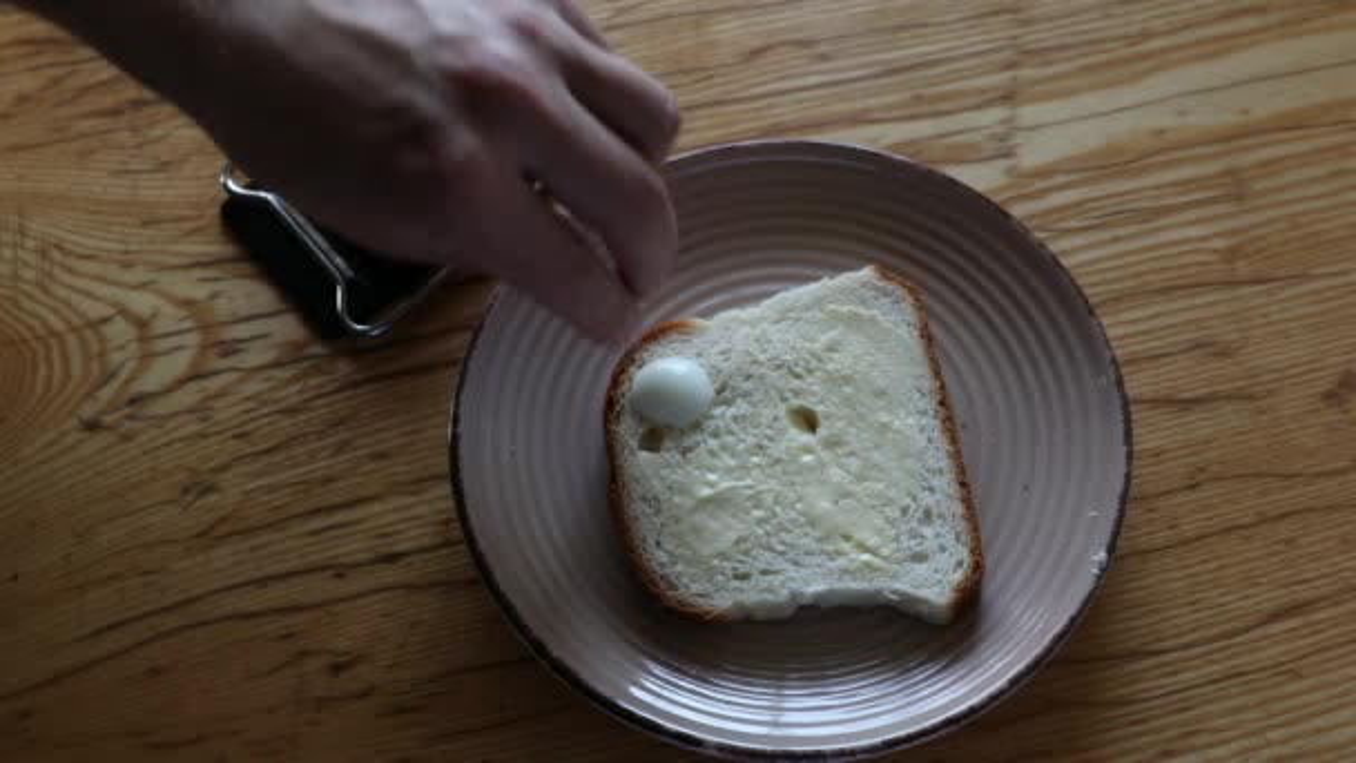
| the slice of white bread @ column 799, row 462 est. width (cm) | 11.0 |
